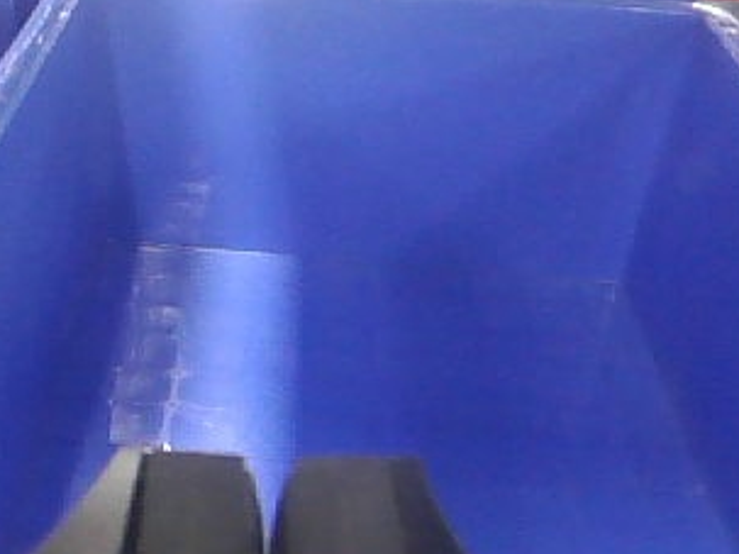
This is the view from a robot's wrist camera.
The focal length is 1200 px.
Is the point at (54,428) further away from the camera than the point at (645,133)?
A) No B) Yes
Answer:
A
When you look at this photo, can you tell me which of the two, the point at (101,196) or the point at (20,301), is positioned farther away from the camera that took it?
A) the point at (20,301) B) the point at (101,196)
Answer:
B
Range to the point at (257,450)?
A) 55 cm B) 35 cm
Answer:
A
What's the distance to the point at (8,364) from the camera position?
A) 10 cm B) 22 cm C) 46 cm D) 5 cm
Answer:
C
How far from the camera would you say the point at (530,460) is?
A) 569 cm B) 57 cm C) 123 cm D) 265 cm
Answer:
B
